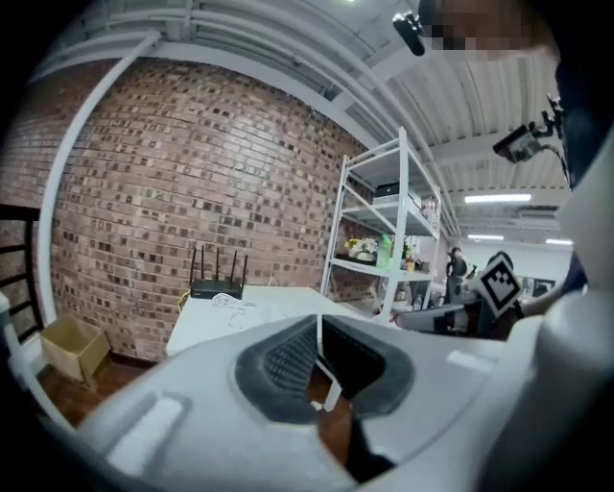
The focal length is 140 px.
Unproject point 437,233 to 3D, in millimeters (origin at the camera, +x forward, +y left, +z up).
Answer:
(1156, -1249, 105)

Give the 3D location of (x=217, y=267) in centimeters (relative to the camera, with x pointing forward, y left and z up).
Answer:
(72.7, 53.2, -13.6)

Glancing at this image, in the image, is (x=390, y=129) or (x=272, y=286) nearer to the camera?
(x=272, y=286)

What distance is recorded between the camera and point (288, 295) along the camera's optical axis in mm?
867

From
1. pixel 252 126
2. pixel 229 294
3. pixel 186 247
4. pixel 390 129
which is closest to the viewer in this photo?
pixel 229 294

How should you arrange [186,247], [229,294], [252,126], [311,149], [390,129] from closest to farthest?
[229,294] → [186,247] → [252,126] → [311,149] → [390,129]

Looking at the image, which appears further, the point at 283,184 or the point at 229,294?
the point at 283,184

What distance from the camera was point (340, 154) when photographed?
1.215 m

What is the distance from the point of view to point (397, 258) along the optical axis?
27.19 inches

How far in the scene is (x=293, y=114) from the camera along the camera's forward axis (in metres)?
0.941

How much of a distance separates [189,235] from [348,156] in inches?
57.60

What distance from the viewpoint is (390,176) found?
3.653 feet

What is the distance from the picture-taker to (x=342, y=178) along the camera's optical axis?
117.4cm

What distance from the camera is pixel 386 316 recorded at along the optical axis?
68.6 cm

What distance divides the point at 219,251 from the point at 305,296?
608 millimetres

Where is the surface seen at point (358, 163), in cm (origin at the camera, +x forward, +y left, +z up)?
(110.8, -40.0, 68.1)

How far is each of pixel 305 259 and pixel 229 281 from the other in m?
0.560

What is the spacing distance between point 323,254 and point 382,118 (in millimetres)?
1519

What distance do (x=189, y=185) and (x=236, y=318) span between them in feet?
2.541

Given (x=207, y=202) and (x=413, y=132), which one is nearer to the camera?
(x=207, y=202)

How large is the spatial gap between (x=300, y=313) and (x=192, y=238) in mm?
733

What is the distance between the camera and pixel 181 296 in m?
0.664

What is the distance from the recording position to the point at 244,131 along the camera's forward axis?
2.562 feet
